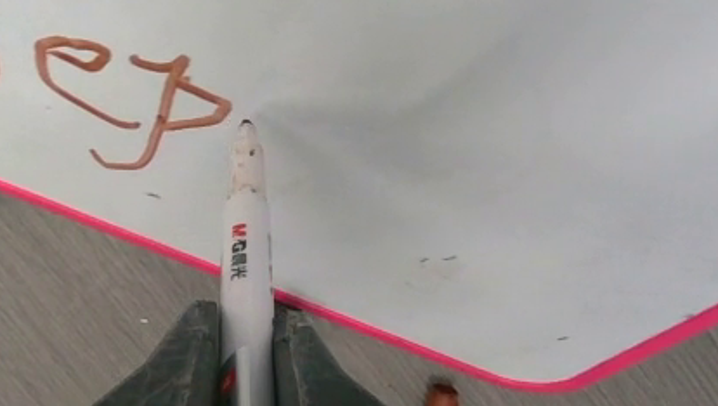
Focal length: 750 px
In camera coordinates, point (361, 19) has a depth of 160 millimeters.
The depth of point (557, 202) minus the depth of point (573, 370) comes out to -68 millimeters.
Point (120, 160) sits 224 millimeters from the camera.
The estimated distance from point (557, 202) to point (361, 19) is 70 millimeters.
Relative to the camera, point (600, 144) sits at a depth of 175 millimeters.
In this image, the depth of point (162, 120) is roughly 203 millimeters.
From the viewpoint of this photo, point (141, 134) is 211 millimeters away.
